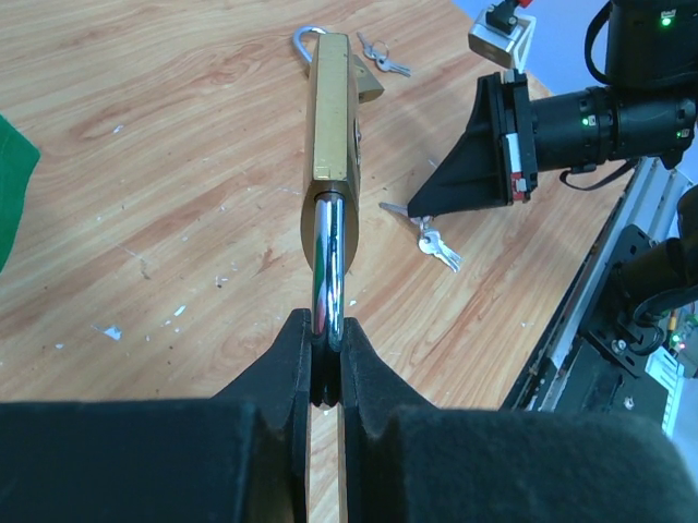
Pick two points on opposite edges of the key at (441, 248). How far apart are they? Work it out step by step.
Physical size ≈ 4.3 cm
Endpoints: (420, 235), (460, 260)
Size in pixels = √((460 − 420)² + (260 − 235)²) = 47 px
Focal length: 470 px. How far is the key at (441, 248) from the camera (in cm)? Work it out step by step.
Distance = focal length × physical size / size in pixels = 470 × 4.3 / 47 = 43.0 cm
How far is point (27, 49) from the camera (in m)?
0.350
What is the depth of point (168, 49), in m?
0.403
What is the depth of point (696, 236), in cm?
38.4
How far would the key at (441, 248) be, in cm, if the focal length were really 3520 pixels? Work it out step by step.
Distance = focal length × physical size / size in pixels = 3520 × 4.3 / 47 = 322.0 cm
